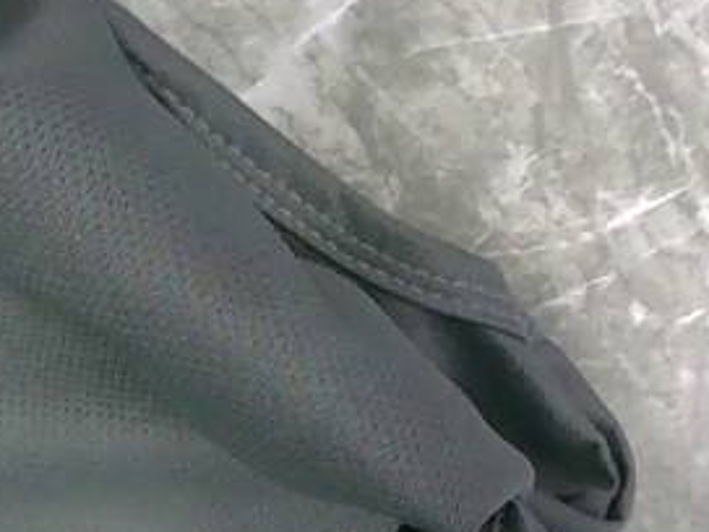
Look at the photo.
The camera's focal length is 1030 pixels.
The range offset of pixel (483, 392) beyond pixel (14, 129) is 5.6 centimetres.
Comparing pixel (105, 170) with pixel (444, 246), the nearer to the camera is pixel (105, 170).
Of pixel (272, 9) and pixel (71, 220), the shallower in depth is pixel (71, 220).
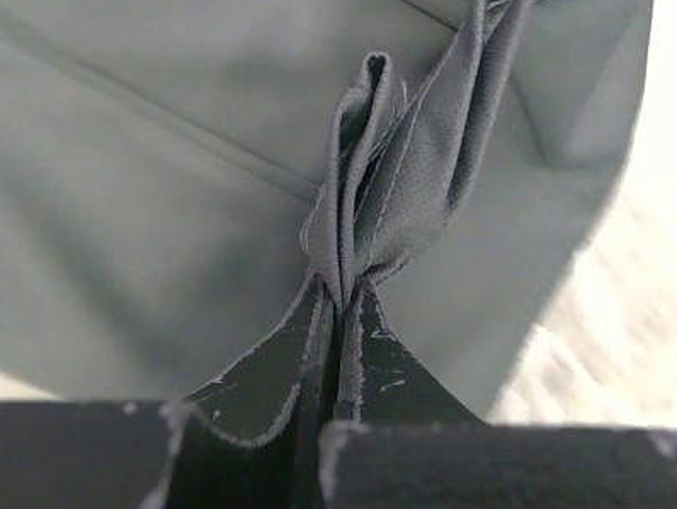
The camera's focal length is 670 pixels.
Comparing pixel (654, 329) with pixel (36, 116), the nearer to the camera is pixel (36, 116).
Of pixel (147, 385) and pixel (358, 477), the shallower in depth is pixel (358, 477).
